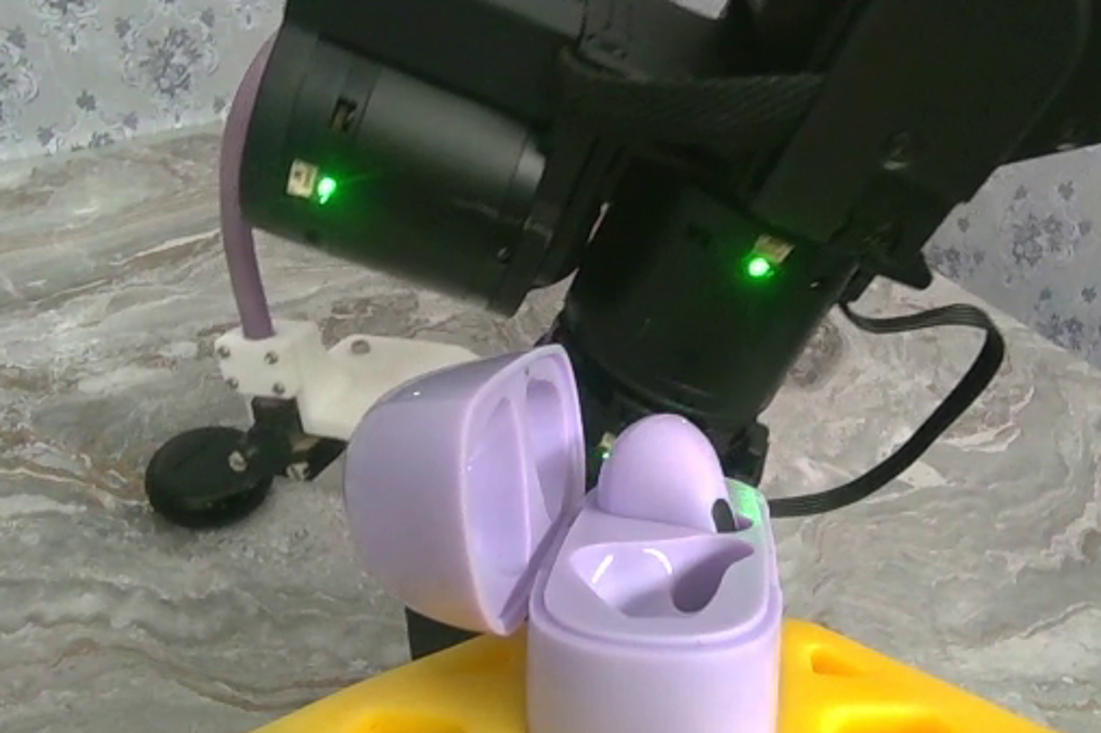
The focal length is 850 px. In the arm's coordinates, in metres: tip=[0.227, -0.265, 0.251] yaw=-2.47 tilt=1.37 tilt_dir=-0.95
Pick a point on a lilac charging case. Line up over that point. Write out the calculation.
Lilac charging case: at (653, 701)
Spot straight below the gripper: (653, 674)
Offset right in the image ≈ -0.006 m
Offset up in the image ≈ -0.019 m
Image right, in the arm's axes = (cos(yaw), sin(yaw)) = (cos(-2.47), sin(-2.47)) = (-0.783, -0.622)
Image up, in the arm's axes = (-sin(yaw), cos(yaw)) = (0.622, -0.783)
Move = offset right · image right + offset up · image up = -0.006 · (-0.783, -0.622) + (-0.019) · (0.622, -0.783) = (-0.007, 0.019) m
Goal = tip + move = (0.227, -0.265) + (-0.007, 0.019) = (0.220, -0.246) m
Distance to move = √((-0.007)² + 0.019²) = 0.02025 m
Lined up already (within 0.02 m)? 0.02025 ≥ 0.02, so no
